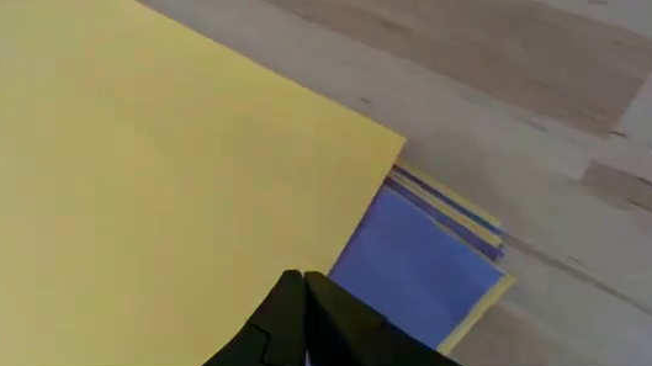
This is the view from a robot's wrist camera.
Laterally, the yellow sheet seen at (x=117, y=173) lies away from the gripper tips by 7.8 centimeters to the left.
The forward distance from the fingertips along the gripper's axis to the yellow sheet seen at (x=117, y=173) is 7.2 centimeters.
